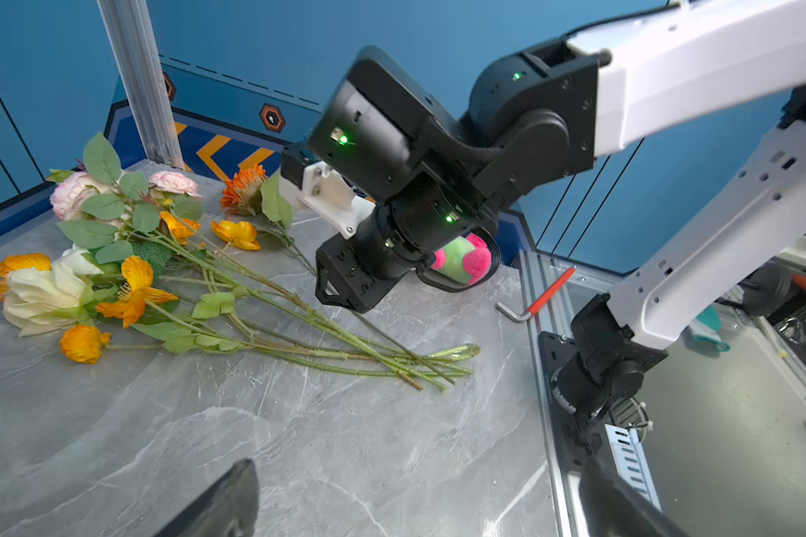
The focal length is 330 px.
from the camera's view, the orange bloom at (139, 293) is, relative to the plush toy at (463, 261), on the left.
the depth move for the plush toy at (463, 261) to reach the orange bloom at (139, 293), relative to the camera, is closer
